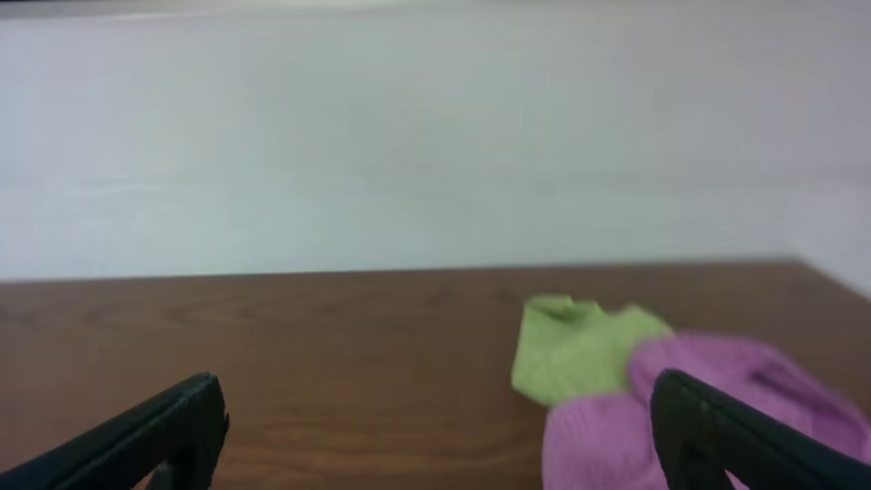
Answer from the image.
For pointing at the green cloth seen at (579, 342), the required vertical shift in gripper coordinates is down.
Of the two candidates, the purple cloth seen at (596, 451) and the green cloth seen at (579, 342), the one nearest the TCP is the purple cloth.
